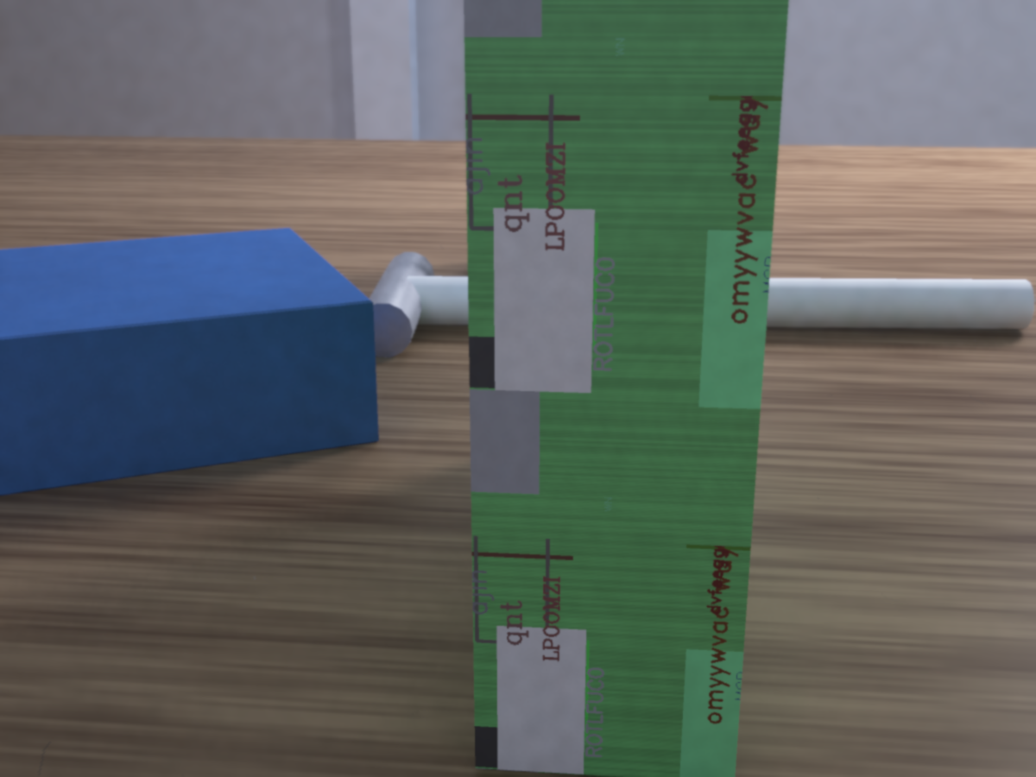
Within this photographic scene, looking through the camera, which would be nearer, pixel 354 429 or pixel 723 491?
pixel 723 491

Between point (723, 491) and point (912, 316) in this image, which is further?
point (912, 316)

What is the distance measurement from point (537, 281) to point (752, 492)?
62 mm

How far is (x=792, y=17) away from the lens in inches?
113.10

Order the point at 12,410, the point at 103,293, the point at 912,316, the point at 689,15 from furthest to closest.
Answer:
the point at 912,316, the point at 103,293, the point at 12,410, the point at 689,15

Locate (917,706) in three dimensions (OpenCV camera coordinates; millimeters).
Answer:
(99, 79, 295)

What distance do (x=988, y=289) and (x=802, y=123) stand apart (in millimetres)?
2473

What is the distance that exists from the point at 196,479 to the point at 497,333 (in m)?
0.226

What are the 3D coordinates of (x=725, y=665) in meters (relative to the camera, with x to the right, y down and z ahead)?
(0.045, 0.059, 0.256)

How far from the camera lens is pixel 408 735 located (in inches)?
11.17

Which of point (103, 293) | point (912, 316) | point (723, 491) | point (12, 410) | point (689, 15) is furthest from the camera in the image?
point (912, 316)

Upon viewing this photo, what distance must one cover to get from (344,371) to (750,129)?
0.256 metres

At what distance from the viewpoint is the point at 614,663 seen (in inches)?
10.17

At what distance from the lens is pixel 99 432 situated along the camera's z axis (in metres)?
0.420

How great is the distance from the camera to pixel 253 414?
0.440m

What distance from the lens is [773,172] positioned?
22.1 centimetres

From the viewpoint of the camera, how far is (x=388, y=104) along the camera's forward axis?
9.939 ft

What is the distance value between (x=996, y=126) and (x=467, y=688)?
2.899m

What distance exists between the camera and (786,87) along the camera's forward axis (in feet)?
9.602

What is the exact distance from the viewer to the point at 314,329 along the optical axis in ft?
1.439

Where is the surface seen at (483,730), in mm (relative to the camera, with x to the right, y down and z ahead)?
(-8, 77, 267)

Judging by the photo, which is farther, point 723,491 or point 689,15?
point 723,491

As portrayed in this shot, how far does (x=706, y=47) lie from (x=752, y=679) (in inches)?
6.53
